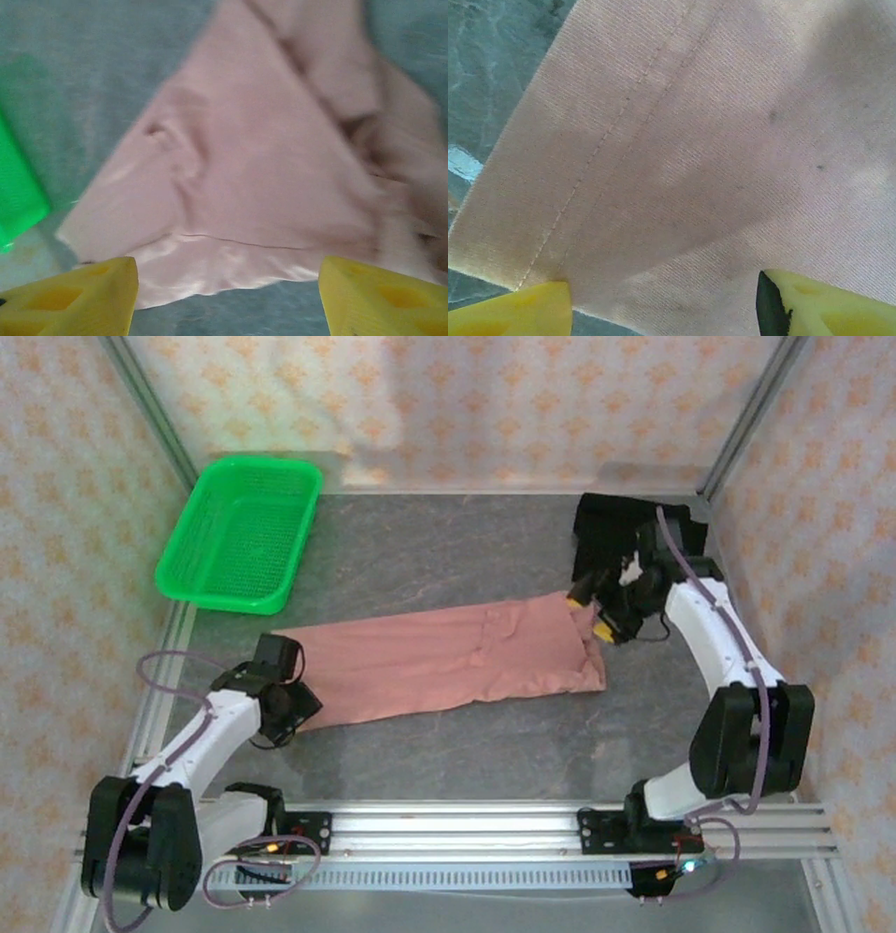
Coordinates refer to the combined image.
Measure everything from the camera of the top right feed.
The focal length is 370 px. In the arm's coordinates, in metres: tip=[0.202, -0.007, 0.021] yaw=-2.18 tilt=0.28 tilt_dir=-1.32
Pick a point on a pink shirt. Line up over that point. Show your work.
Pink shirt: at (738, 115)
Going straight down, the gripper lands at: (656, 268)
Error right in the picture ~ 0.022 m
Error up in the picture ~ 0.041 m
Picture right, in the arm's axes = (cos(yaw), sin(yaw)) = (cos(-2.18), sin(-2.18)) = (-0.572, -0.820)
Picture up, in the arm's axes = (-sin(yaw), cos(yaw)) = (0.820, -0.572)
Move = error right * picture right + error up * picture up = 0.022 * (-0.572, -0.820) + 0.041 * (0.820, -0.572) = (0.021, -0.041) m
Goal = tip + move = (0.202, -0.007) + (0.021, -0.041) = (0.223, -0.048) m
Length of the move = sqrt(0.021**2 + (-0.041)**2) = 0.046 m
Already lined up (within 0.02 m)? 0.046 >= 0.02, so no
